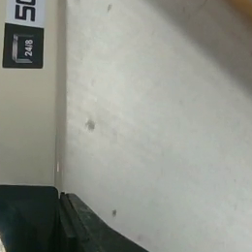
(1) Is the distance from the camera to the point at (138, 107) greater than the distance to the beige stapler at pixel (24, 72)? Write 1 for yes and 0 for no.
Solution: 1
(2) Is the distance from the camera to the point at (21, 218) greater than the distance to the point at (168, 5)? Write 1 for yes and 0 for no.
Solution: 0
(3) What's the straight distance from the point at (244, 126) over to the beige stapler at pixel (24, 72)?
Solution: about 10.3 cm
(4) How far does the point at (168, 5) sit from the point at (179, 164)?
Solution: about 6.9 cm
(5) How far from the camera would you say the point at (85, 36) is?
Solution: about 18.7 cm
(6) Tell me the distance between the camera and the point at (179, 164).
Solution: about 19.2 cm
